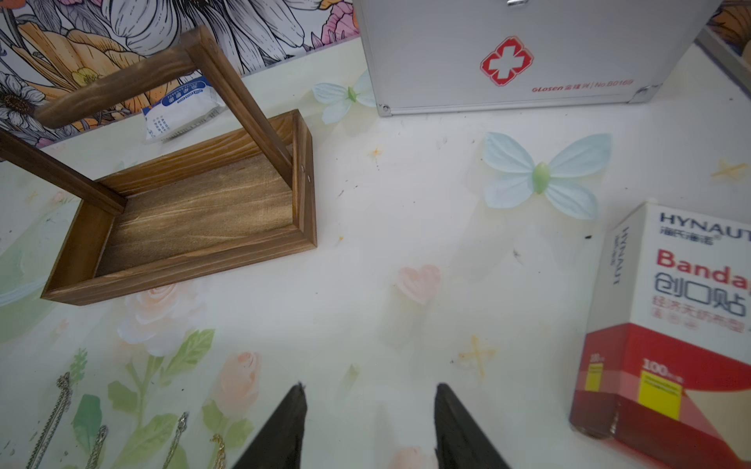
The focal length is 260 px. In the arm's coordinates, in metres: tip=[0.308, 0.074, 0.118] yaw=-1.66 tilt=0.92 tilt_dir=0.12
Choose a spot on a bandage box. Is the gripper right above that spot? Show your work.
Bandage box: at (670, 325)
Spot straight below the gripper: (409, 385)
Error right in the image ≈ 0.144 m
Error up in the image ≈ 0.031 m
Image right, in the arm's axes = (cos(yaw), sin(yaw)) = (cos(-1.66), sin(-1.66)) = (-0.089, -0.996)
Image up, in the arm's axes = (-sin(yaw), cos(yaw)) = (0.996, -0.089)
Move = error right × image right + error up × image up = 0.144 × (-0.089, -0.996) + 0.031 × (0.996, -0.089) = (0.018, -0.146) m
Goal = tip + move = (0.308, 0.074) + (0.018, -0.146) = (0.326, -0.072) m
Length of the move = √(0.018² + (-0.146)²) = 0.147 m
Lined up (within 0.02 m)? 0.147 ≥ 0.02, so no
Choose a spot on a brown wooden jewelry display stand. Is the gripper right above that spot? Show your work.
Brown wooden jewelry display stand: at (195, 211)
Spot straight below the gripper: (409, 385)
Error right in the image ≈ -0.253 m
Error up in the image ≈ 0.174 m
Image right, in the arm's axes = (cos(yaw), sin(yaw)) = (cos(-1.66), sin(-1.66)) = (-0.089, -0.996)
Image up, in the arm's axes = (-sin(yaw), cos(yaw)) = (0.996, -0.089)
Move = error right × image right + error up × image up = -0.253 × (-0.089, -0.996) + 0.174 × (0.996, -0.089) = (0.196, 0.237) m
Goal = tip + move = (0.308, 0.074) + (0.196, 0.237) = (0.504, 0.311) m
Length of the move = √(0.196² + 0.237²) = 0.308 m
Lined up (within 0.02 m)? 0.308 ≥ 0.02, so no
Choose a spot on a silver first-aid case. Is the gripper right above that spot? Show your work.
Silver first-aid case: at (507, 52)
Spot straight below the gripper: (409, 385)
Error right in the image ≈ 0.105 m
Error up in the image ≈ 0.244 m
Image right, in the arm's axes = (cos(yaw), sin(yaw)) = (cos(-1.66), sin(-1.66)) = (-0.089, -0.996)
Image up, in the arm's axes = (-sin(yaw), cos(yaw)) = (0.996, -0.089)
Move = error right × image right + error up × image up = 0.105 × (-0.089, -0.996) + 0.244 × (0.996, -0.089) = (0.234, -0.126) m
Goal = tip + move = (0.308, 0.074) + (0.234, -0.126) = (0.542, -0.052) m
Length of the move = √(0.234² + (-0.126)²) = 0.266 m
Lined up (within 0.02 m)? 0.266 ≥ 0.02, so no
